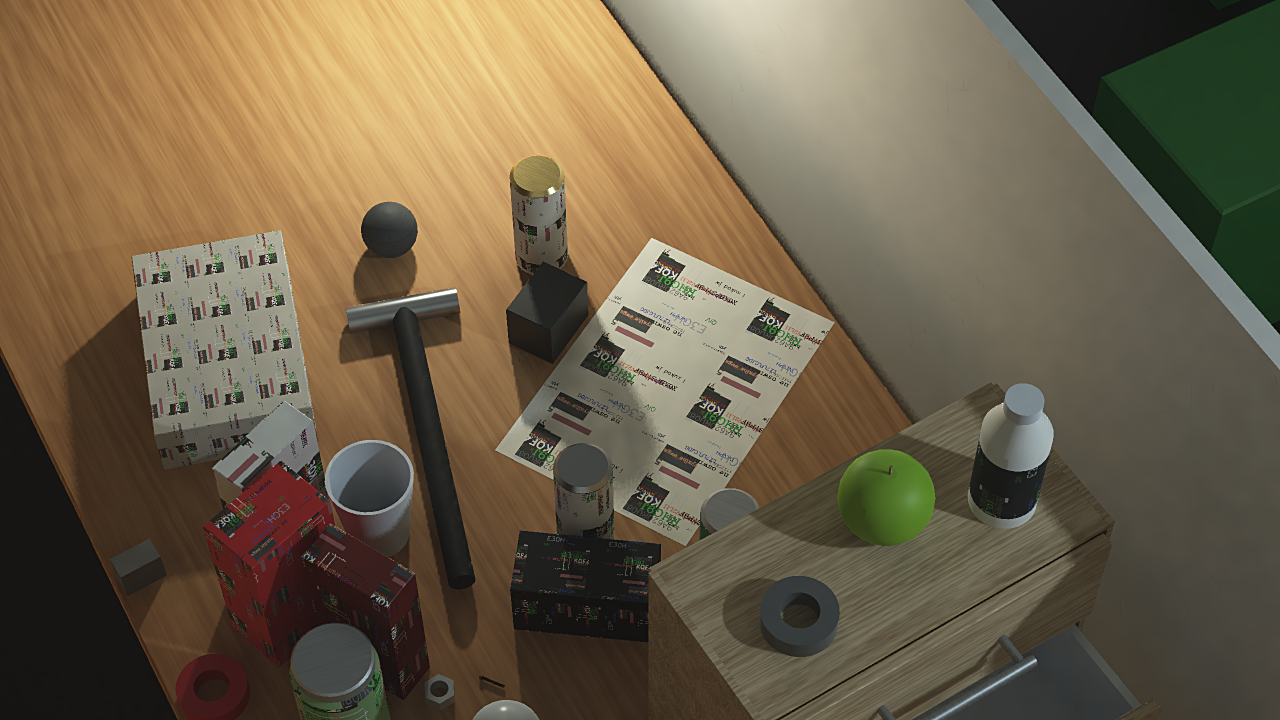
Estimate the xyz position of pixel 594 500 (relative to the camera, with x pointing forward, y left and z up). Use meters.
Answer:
(2.152, 0.040, -0.125)

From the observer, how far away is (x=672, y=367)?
237.3 centimetres

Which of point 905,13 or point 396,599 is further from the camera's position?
point 905,13

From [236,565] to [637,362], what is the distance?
1.613 ft

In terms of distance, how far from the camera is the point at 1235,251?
3.119 meters

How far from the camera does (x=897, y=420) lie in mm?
2337

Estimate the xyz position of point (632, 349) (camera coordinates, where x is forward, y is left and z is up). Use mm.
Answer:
(2385, 7, 10)

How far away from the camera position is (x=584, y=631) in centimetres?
219.5

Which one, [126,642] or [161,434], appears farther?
[126,642]

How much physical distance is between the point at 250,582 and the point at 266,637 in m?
0.096

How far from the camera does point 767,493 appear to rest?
7.513 feet

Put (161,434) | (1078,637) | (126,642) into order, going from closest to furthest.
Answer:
(1078,637), (161,434), (126,642)

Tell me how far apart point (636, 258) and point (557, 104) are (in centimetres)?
22.1

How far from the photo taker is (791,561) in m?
1.942

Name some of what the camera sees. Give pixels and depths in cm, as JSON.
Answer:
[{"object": "box", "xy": [218, 343], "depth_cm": 231.7}, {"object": "hammer", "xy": [425, 413], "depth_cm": 231.2}]

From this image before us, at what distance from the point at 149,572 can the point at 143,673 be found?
871 mm

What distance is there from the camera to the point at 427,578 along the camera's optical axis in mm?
2238

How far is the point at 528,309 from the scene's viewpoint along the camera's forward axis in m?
2.343
